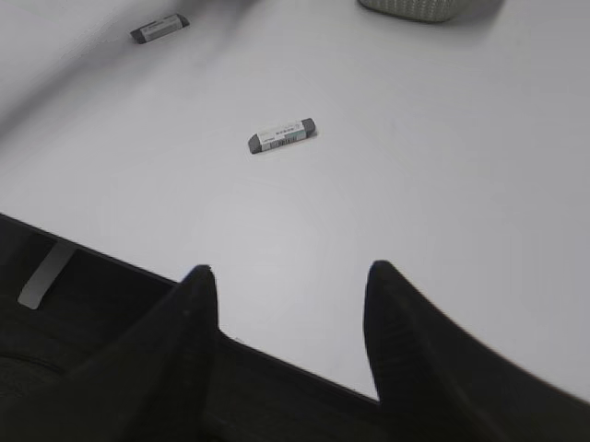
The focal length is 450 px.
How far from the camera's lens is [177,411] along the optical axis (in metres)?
0.084

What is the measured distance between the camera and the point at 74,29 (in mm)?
533

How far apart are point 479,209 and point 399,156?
8.2 centimetres

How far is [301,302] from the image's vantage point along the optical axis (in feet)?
1.130

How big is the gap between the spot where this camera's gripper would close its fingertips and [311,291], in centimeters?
23.2

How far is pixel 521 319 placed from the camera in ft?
1.076

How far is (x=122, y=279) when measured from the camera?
113.1cm

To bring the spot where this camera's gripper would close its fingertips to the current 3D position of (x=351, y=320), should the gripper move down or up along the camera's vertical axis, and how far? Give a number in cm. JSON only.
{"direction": "down", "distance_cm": 6.2}

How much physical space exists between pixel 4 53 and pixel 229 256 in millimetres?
381

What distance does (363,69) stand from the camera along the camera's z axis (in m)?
0.469

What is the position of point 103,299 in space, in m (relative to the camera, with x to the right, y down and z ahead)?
(-0.469, 0.234, 1.104)

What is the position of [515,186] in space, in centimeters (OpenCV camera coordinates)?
(18.5, -1.4, 38.5)

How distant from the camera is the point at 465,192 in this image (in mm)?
385

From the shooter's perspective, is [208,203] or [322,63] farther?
[322,63]

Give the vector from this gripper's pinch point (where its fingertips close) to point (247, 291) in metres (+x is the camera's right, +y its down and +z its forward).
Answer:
(-0.037, 0.043, 0.231)

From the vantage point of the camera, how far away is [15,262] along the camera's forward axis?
45.89 inches

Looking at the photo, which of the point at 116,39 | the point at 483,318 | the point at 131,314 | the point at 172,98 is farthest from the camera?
the point at 131,314

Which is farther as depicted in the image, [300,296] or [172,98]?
[172,98]

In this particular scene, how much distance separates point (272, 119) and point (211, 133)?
0.199 feet

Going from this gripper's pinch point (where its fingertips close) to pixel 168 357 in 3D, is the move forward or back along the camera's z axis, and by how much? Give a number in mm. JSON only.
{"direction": "back", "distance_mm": 43}

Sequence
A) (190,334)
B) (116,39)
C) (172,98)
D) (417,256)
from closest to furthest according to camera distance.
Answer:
(190,334), (417,256), (172,98), (116,39)

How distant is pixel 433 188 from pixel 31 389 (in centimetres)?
101.9

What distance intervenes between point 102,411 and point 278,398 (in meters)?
1.019

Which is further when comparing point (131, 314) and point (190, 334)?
point (131, 314)

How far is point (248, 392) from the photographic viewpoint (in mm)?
1007

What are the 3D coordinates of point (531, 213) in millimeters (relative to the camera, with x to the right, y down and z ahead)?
(191, 8, 371)

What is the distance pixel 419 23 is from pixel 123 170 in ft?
1.144
